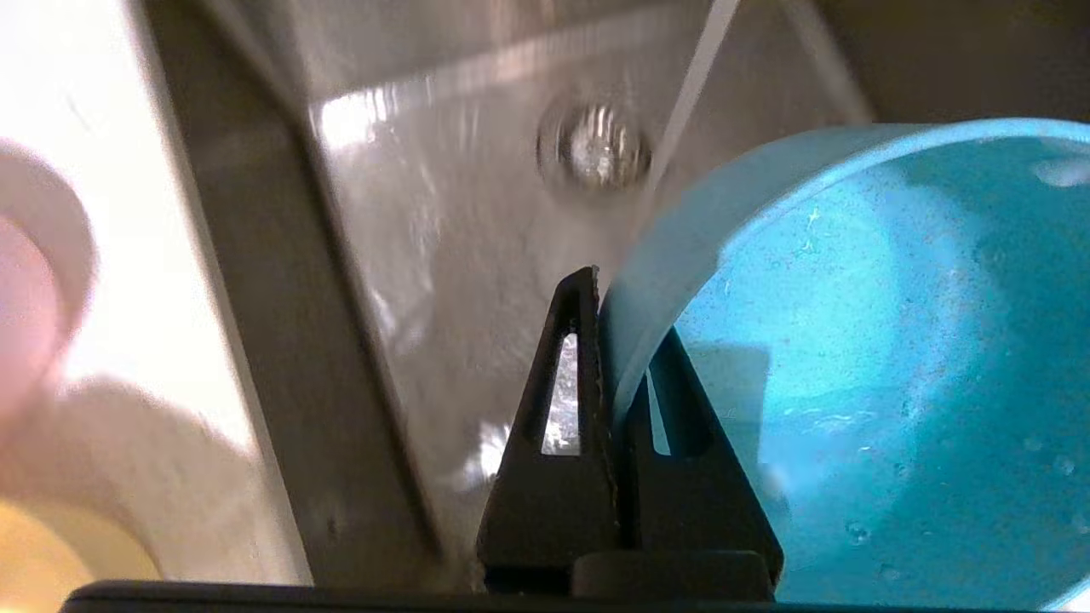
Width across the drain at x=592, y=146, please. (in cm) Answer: 9.2 centimetres or so.
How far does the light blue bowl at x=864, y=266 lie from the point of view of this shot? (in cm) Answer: About 14.7 centimetres.
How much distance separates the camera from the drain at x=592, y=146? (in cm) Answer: Somewhere near 46.6 centimetres.
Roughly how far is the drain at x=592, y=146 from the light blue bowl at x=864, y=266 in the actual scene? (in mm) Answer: I get 346 millimetres.
